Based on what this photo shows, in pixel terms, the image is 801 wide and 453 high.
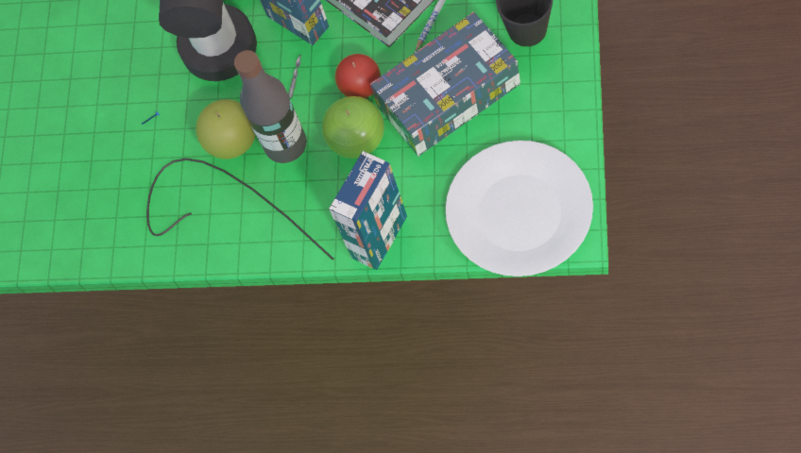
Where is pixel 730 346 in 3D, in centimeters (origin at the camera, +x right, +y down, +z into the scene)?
(61.1, 22.3, 275.2)

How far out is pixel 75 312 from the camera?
2.95 m

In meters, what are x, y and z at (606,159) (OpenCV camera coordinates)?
(0.407, -0.133, 2.927)

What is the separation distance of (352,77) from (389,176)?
216 mm

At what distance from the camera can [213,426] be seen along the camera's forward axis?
282.7 cm

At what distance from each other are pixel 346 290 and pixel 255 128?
101.9 cm

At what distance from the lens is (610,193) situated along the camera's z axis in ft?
9.51

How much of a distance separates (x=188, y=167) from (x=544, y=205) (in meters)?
0.48

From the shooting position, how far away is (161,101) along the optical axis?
2.06 m

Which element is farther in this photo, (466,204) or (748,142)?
(748,142)

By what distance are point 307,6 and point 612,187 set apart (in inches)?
42.96

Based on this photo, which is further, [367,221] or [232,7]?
[232,7]

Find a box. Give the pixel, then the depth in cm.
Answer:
[446,83], 193.0 cm

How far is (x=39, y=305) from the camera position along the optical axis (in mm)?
2970

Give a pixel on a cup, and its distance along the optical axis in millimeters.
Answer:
(525, 20), 2023 millimeters

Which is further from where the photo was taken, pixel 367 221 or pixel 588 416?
pixel 588 416

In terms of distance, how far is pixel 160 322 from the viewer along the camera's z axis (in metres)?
2.92

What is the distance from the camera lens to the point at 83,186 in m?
2.02

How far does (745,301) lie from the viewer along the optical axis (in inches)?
109.49
